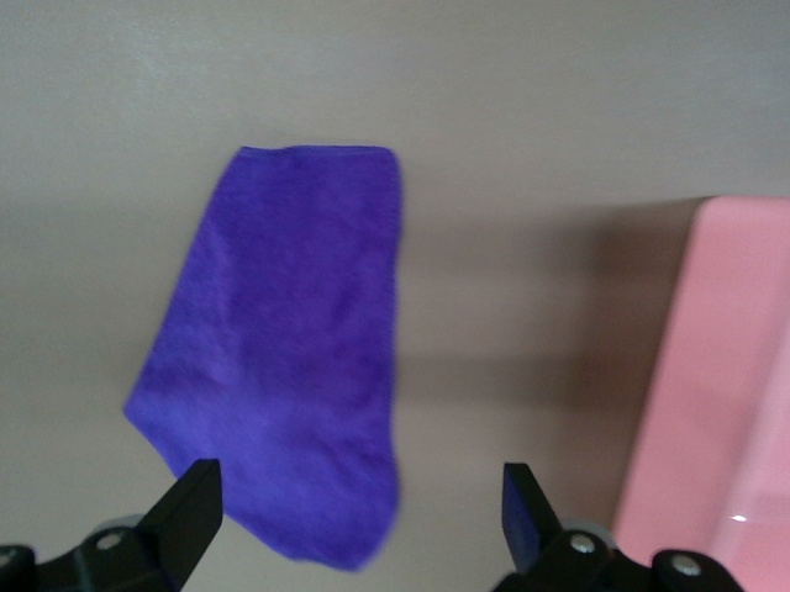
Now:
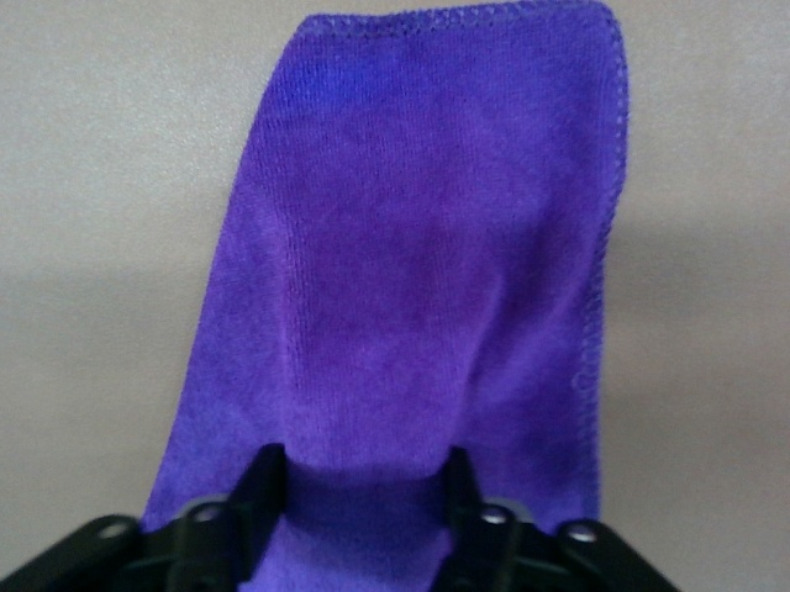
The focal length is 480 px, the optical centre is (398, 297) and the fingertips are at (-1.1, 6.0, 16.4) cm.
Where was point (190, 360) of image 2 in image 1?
[170, 300]
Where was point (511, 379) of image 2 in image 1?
[348, 329]
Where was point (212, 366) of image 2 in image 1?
[181, 306]
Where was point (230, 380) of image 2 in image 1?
[189, 314]
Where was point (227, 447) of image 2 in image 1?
[186, 347]
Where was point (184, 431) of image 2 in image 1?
[162, 336]
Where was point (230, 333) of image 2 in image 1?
[191, 290]
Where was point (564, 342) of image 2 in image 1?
[375, 313]
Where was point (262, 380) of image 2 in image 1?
[206, 317]
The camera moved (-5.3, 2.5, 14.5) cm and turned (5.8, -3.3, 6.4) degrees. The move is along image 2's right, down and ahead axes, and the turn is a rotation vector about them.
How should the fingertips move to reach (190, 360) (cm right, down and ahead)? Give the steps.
Match in image 1: (170, 300)
Lens distortion: small, but the shift is too small to rely on once the turn is undone
Depth: about 14.8 cm
Right of the camera = (x - centre x) * depth / focal length = (190 - 398) * 14.8 / 480 = -6.4 cm
Down from the camera = (y - centre y) * depth / focal length = (360 - 297) * 14.8 / 480 = 1.9 cm
Offset = (right, down, depth) - fingertips = (-6.4, 1.9, 14.8) - (-1.1, 6.0, 16.4) = (-5.3, -4.1, -1.6) cm
Between the fingers? no
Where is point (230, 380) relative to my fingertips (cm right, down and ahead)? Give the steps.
Match in image 1: (189, 314)
Lens distortion: small
Without the rotation = (189, 314) rotated by (-5.8, 3.3, -6.4) degrees = (225, 383)
Shift in x = 225 - 230 = -5 px, too small to triangulate
Depth: about 14.7 cm
Right of the camera = (x - centre x) * depth / focal length = (230 - 398) * 14.7 / 480 = -5.1 cm
Down from the camera = (y - centre y) * depth / focal length = (380 - 297) * 14.7 / 480 = 2.5 cm
Offset = (right, down, depth) - fingertips = (-5.1, 2.5, 14.7) - (-1.1, 6.0, 16.4) = (-4.0, -3.5, -1.7) cm
Between the fingers? no
